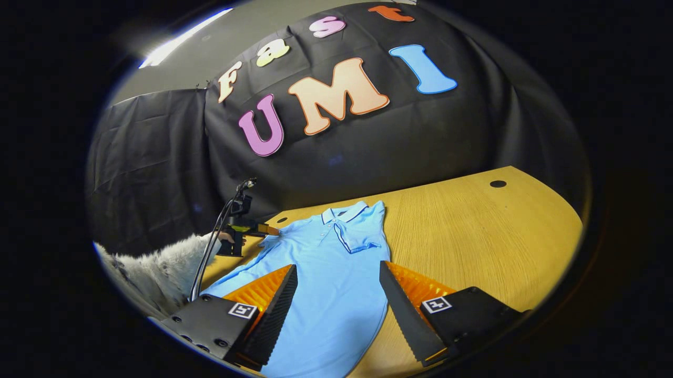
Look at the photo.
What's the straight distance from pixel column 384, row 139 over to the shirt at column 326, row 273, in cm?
approx. 51.5 cm
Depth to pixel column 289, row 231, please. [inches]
approx. 21.8 in
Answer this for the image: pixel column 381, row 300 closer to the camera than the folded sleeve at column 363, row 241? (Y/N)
Y
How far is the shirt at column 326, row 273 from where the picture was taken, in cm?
approx. 28.8 cm
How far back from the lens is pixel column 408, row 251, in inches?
approx. 10.7 in
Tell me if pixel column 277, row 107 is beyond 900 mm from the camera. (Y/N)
N
